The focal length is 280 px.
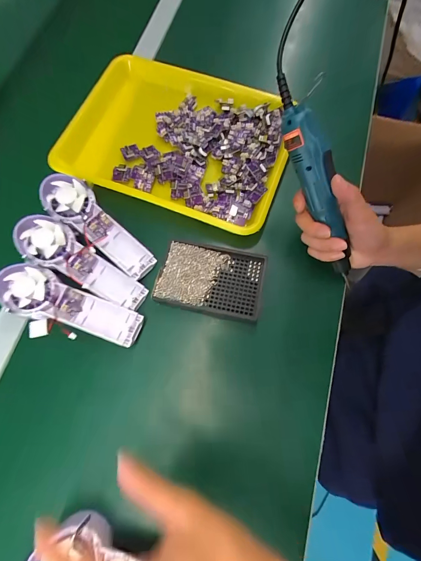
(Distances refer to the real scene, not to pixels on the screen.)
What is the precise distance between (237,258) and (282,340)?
199mm

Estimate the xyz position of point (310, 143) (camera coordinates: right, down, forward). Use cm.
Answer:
(10.4, -14.4, 29.5)

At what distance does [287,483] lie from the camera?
0.449 metres

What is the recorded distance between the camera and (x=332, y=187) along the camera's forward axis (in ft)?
1.015

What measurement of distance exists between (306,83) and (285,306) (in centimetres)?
60.9

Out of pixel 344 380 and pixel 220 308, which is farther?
pixel 344 380

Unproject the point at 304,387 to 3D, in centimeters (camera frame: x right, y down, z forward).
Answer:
(16.4, 18.7, 49.1)

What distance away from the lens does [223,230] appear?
1.264 feet

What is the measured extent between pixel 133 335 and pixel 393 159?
1046 mm

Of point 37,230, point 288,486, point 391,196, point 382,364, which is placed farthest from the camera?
point 391,196

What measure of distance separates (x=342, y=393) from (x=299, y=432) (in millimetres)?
125

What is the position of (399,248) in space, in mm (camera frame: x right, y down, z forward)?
(232, -40, 345)

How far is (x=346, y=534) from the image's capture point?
92.5 centimetres

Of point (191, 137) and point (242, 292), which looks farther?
point (191, 137)

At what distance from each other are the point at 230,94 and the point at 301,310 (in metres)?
0.377

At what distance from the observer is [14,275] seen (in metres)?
0.344

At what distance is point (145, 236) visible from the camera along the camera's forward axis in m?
0.420

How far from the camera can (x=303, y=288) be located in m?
0.471

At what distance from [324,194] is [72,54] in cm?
90.9

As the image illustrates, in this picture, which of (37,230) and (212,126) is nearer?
(37,230)

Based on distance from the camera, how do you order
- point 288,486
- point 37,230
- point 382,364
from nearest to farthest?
point 37,230 < point 382,364 < point 288,486

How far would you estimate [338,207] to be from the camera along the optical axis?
0.324 m

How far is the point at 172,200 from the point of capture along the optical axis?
40.7 cm
